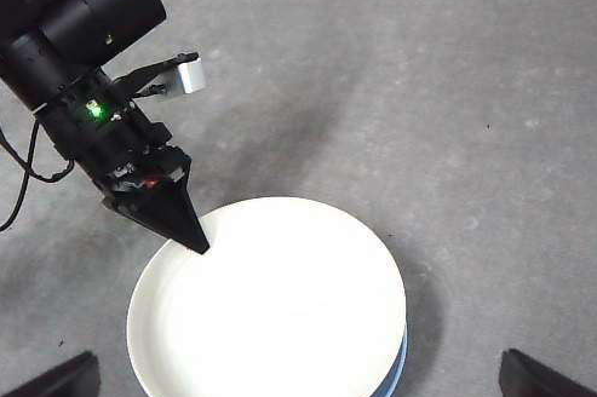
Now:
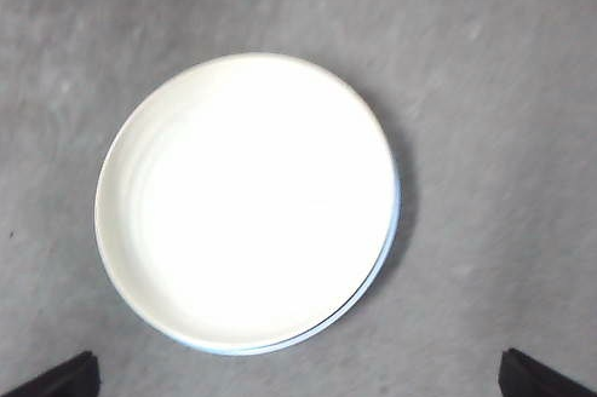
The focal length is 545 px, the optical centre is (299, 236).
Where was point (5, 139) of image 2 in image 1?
[73, 262]
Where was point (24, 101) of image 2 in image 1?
[97, 233]
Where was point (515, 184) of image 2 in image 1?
[504, 347]
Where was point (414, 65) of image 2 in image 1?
[424, 243]
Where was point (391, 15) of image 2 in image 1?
[407, 203]
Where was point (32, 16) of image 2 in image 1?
hidden
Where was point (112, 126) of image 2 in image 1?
hidden
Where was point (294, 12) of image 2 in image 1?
[330, 192]
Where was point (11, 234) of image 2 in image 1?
[61, 342]
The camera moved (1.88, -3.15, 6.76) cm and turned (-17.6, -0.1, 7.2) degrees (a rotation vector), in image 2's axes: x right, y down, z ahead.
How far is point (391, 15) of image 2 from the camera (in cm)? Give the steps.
Match in image 1: (407, 203)
Lens distortion: small
Corrected for the turn = (407, 203) rotated by (17.6, 0.1, -7.2) degrees = (400, 12)
Shift in x = 400 − 391 = 9 px, too small to triangulate
Depth ≈ 40.8 cm
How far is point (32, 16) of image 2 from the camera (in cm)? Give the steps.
Match in image 1: hidden, so can't triangulate
Depth ≈ 50.0 cm
